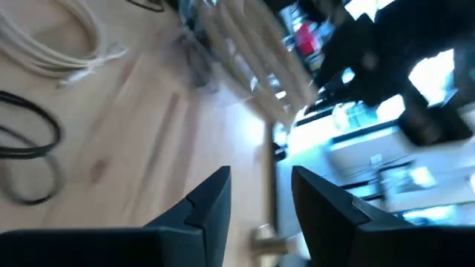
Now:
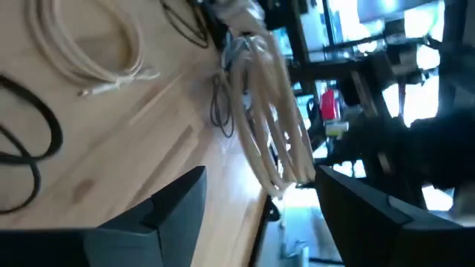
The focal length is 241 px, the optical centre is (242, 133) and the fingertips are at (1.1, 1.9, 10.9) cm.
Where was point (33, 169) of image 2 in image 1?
[47, 158]
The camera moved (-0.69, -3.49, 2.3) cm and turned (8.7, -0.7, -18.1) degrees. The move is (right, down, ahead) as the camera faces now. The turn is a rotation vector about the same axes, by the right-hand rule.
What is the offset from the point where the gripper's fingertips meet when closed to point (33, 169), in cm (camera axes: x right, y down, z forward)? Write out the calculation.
Same point in image 1: (47, 158)
Lens distortion: small
Corrected for the turn = (47, 158) rotated by (-8.7, 0.7, 18.1) degrees = (46, 133)
Disparity in y = 133 − 169 = -36 px
Pixels from centre = 133 − 133 = 0 px
Depth = (focal length × move down − pixels from centre × move ahead) / disparity = (241 × (-3.49) − 0 × 2.3) / (-36) = (-841.09 − 0) / (-36) = -841.09 / (-36) = 23.4 cm
Right of the camera ≈ -20.6 cm
Down from the camera ≈ 3.5 cm
From the fingertips = (right, down, depth) − fingertips = (-20.6, 3.5, 23.4) − (1.1, 1.9, 10.9) = (-21.7, 1.6, 12.5) cm
Between the fingers? no
